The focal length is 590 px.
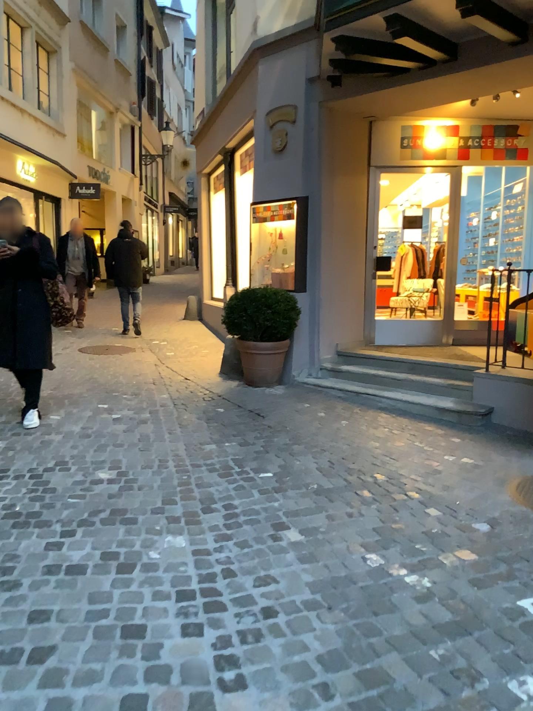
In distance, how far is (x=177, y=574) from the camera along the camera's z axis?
2.40 m

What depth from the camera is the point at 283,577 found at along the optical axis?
241cm

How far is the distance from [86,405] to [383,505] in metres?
2.81

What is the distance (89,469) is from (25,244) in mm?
1925

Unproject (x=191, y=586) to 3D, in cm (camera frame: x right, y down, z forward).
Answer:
(-29, 94, 232)

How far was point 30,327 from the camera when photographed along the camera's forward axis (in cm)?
446

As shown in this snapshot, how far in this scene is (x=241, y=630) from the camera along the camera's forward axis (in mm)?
2055

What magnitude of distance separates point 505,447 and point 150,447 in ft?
8.40

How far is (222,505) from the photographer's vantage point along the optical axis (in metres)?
3.10

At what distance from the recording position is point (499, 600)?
7.59 feet

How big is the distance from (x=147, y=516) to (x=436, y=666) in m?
1.54

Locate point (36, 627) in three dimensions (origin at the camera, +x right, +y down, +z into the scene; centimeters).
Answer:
(-79, 97, 203)

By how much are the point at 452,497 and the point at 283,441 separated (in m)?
1.31

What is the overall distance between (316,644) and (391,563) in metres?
0.68

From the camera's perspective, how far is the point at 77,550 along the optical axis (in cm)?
258

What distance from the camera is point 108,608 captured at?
215 cm

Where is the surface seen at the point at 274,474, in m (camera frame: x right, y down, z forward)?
(0.06, 0.77, 3.57)

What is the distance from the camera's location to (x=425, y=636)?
2068 millimetres
